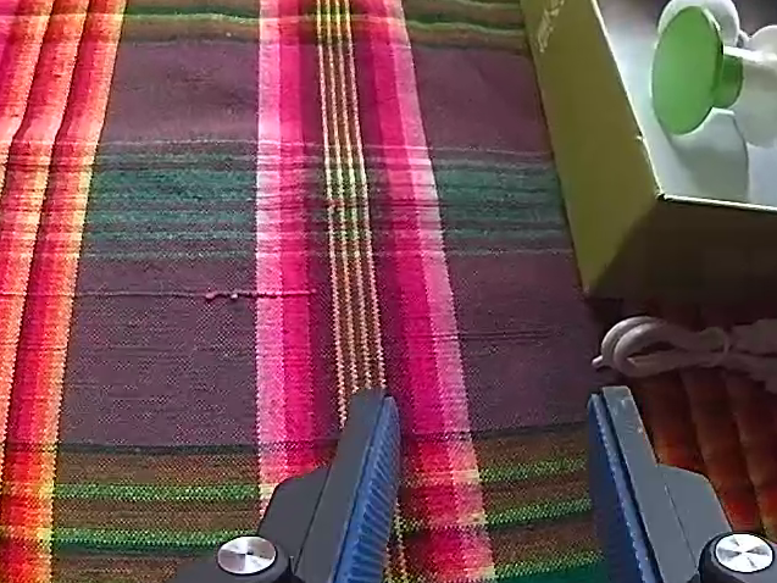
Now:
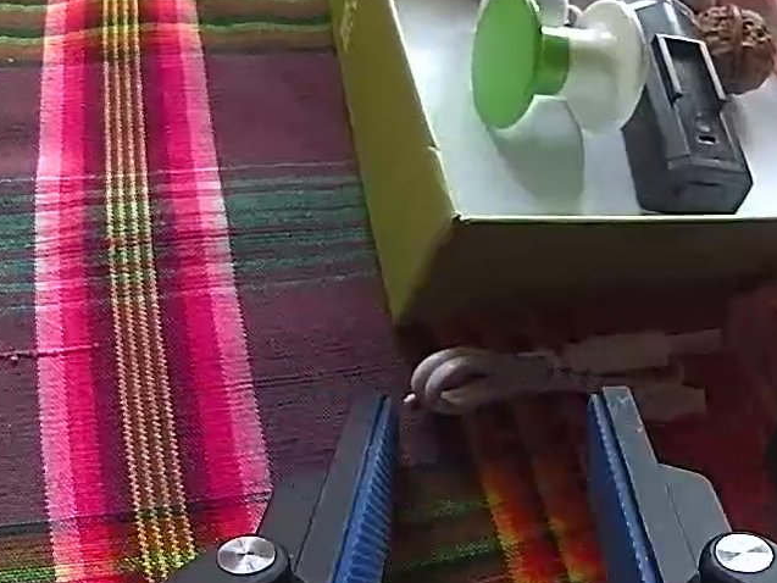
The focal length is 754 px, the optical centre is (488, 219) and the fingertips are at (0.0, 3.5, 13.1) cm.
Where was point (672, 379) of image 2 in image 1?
out of view
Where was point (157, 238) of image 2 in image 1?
[373, 202]
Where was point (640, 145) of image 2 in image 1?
out of view
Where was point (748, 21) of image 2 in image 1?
out of view
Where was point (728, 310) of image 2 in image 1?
out of view
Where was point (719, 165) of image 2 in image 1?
out of view
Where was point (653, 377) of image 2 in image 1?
out of view
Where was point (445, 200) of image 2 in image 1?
[650, 182]
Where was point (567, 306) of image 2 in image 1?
[736, 293]
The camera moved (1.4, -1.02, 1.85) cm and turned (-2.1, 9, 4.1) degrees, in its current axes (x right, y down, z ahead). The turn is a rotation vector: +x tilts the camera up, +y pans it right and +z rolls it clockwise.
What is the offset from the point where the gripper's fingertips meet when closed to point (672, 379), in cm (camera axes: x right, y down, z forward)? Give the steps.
Same point in image 1: out of view, so can't triangulate
Depth ≈ 14.9 cm
Right of the camera ≈ 3.8 cm
Down from the camera ≈ 3.3 cm
Offset = (right, down, depth) - fingertips = (3.8, 3.3, 14.9) - (0.0, 3.5, 13.1) = (3.8, -0.2, 1.8) cm
Between the fingers? no
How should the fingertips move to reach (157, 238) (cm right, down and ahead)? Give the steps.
Same point in image 1: (373, 202)
Lens distortion: too large to triangulate
Depth ≈ 13.5 cm
Right of the camera ≈ -6.3 cm
Down from the camera ≈ 0.4 cm
Offset = (right, down, depth) - fingertips = (-6.3, 0.4, 13.5) - (0.0, 3.5, 13.1) = (-6.3, -3.1, 0.4) cm
Between the fingers? no
